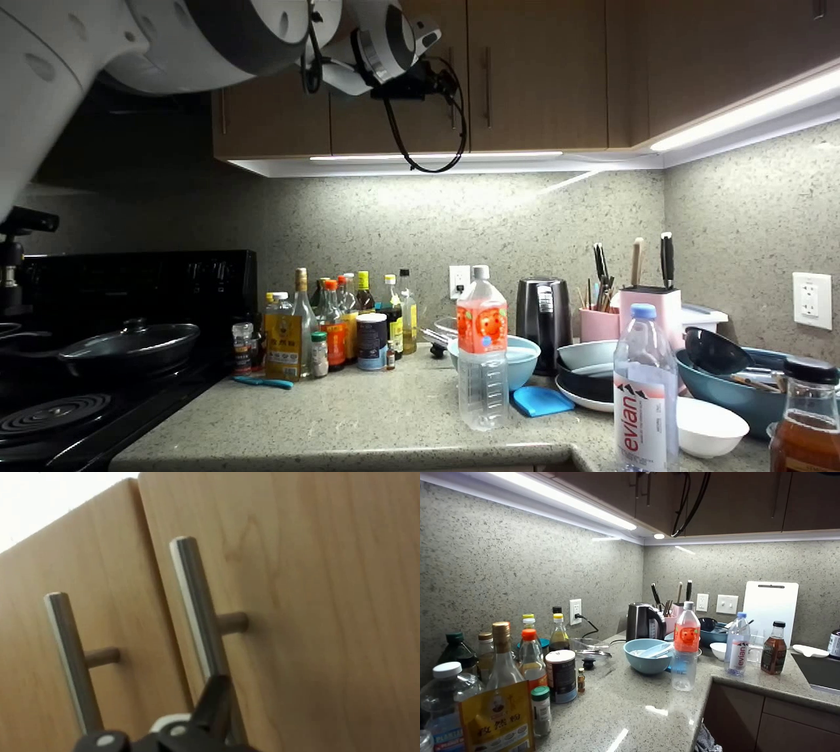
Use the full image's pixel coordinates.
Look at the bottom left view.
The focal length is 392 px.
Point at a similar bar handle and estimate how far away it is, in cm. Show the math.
Location: (72, 663)
Edge pixels: (62, 665), (119, 650)
Apparent size = √((119 − 62)² + (665 − 650)²) = 59 px
Actual size ≈ 3.1 cm
Distance from the camera = focal length × actual size ÷ apparent size = 392 × 3.1 ÷ 59 = 20.6 cm
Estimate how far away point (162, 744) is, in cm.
11.1
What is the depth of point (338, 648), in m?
0.162
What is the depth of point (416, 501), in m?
0.140
